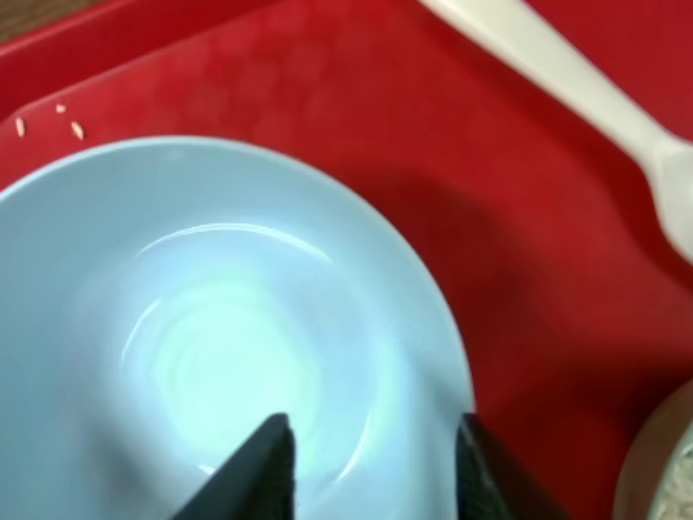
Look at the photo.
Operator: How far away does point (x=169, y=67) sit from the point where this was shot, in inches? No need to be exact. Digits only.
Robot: 7
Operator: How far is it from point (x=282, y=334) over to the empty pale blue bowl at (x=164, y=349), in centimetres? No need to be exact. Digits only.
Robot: 3
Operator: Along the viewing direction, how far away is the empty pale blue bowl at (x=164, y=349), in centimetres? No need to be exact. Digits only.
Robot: 15
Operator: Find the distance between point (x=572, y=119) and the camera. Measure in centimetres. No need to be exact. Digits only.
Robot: 16
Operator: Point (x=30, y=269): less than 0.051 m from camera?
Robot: Nope
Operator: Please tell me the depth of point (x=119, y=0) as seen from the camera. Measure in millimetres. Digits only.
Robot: 173
